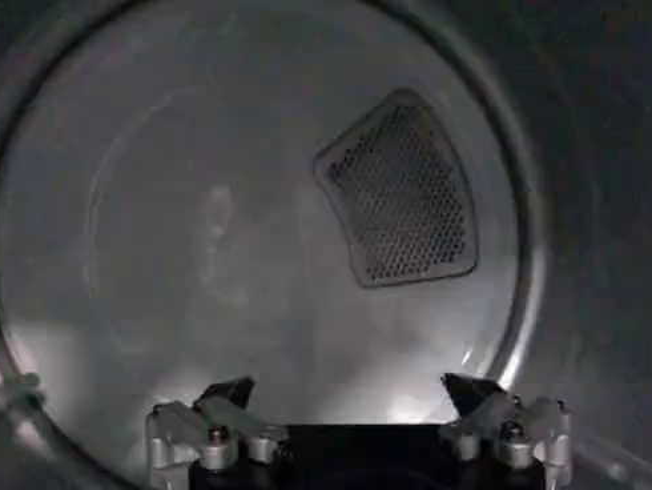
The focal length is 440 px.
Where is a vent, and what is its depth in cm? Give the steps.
Pixel: (402, 189)
Endpoints: (366, 116), (432, 280)
Size in pixels = sqrt((432 - 366)**2 + (280 - 116)**2) = 177 px
True size ~ 22.5 cm
Distance = focal length * true size / size in pixels = 440 * 22.5 / 177 = 55.9 cm
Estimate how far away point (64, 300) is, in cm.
49.4
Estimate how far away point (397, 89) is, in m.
0.532
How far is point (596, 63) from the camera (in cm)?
41.6
